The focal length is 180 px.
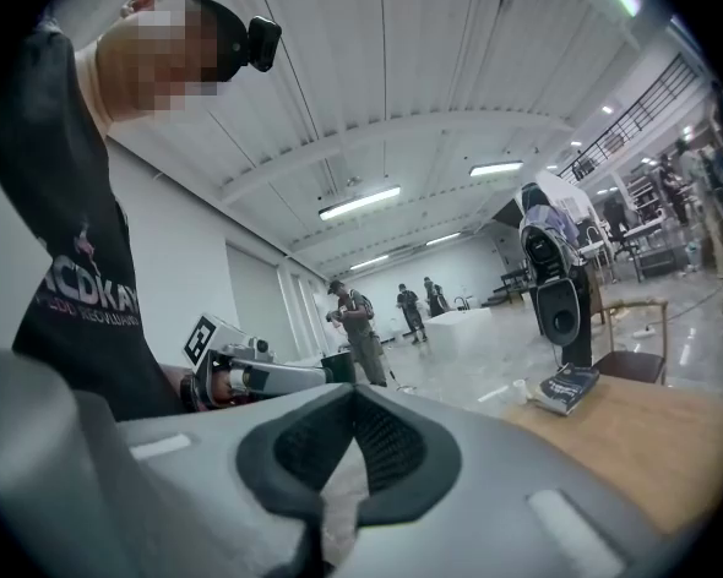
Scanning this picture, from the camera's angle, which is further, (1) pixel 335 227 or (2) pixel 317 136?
(1) pixel 335 227

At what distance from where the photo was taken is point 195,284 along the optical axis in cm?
132.3

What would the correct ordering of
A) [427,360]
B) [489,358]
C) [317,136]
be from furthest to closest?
[427,360], [489,358], [317,136]

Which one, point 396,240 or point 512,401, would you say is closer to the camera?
point 512,401

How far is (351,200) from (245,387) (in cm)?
259.4

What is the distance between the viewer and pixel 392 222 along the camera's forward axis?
3.963m

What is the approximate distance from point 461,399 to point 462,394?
0.317ft

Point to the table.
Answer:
(656, 452)

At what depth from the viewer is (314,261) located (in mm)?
4565

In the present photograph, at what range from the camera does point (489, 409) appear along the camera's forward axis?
48.45 inches

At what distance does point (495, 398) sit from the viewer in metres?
1.323

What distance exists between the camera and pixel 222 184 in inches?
64.02

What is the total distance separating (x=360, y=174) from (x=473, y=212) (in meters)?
3.918

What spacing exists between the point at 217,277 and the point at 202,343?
1.962 m

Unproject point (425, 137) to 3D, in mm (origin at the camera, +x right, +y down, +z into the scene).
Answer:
(844, -1962, 1947)

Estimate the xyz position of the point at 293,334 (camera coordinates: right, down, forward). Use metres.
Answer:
(-1.289, 0.874, 3.318)

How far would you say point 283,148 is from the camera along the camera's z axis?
1.574 metres

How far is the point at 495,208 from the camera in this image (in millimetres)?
4391
